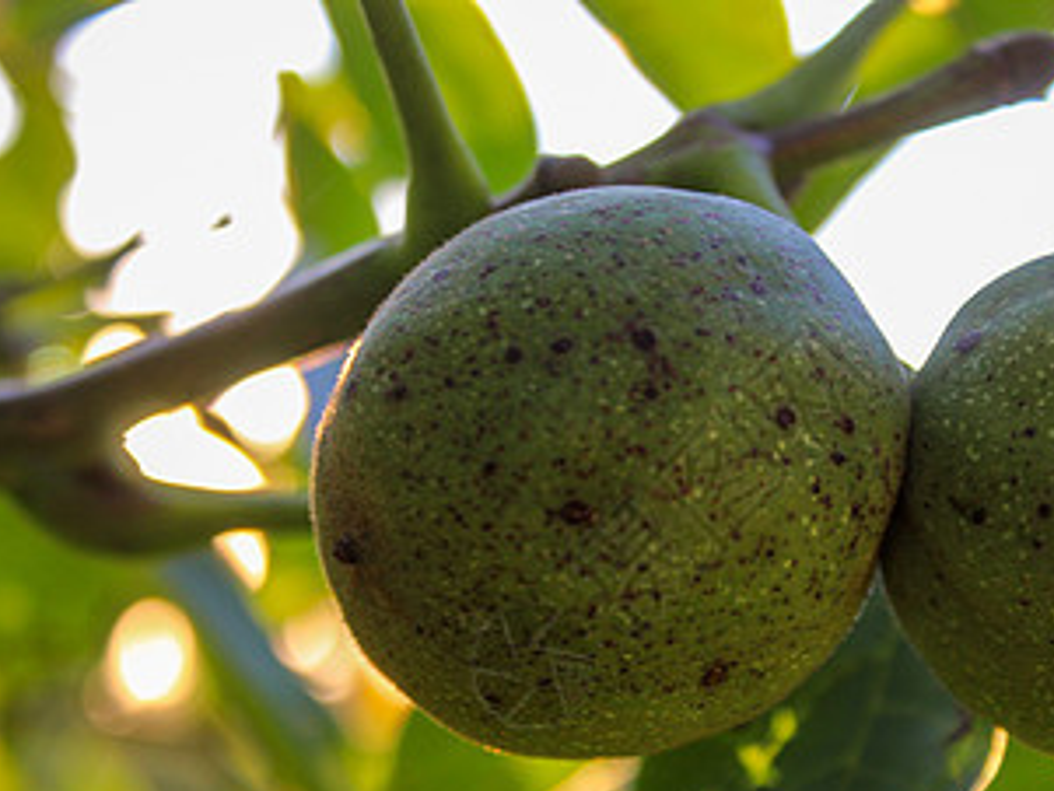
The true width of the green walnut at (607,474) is 5cm.
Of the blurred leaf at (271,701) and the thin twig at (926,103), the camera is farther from the blurred leaf.
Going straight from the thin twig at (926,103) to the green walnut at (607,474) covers 6cm.
